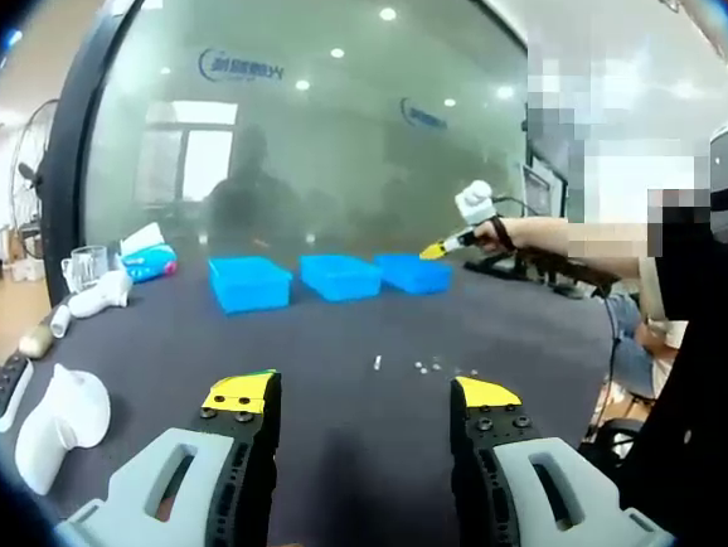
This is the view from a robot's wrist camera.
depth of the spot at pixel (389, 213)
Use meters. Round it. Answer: Depth: 0.85m.
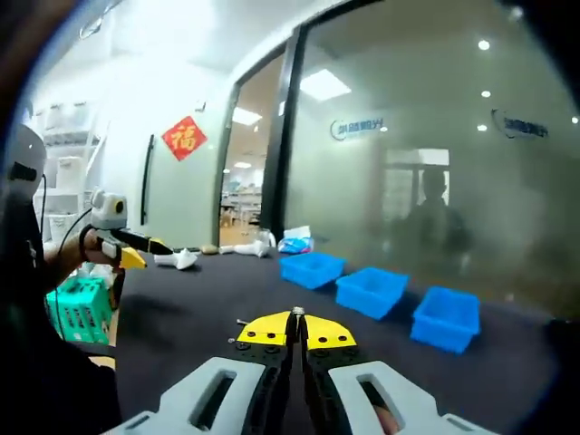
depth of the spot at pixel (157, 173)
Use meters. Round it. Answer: Depth: 1.31m.
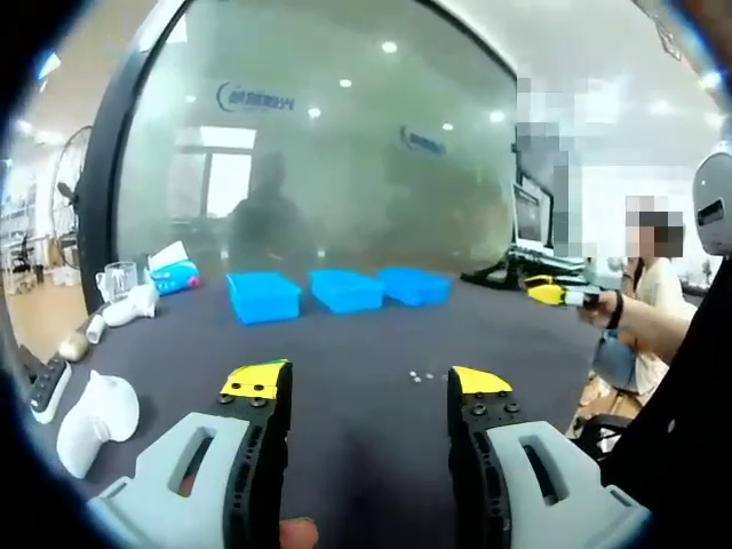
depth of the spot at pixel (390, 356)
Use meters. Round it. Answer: Depth: 0.32m.
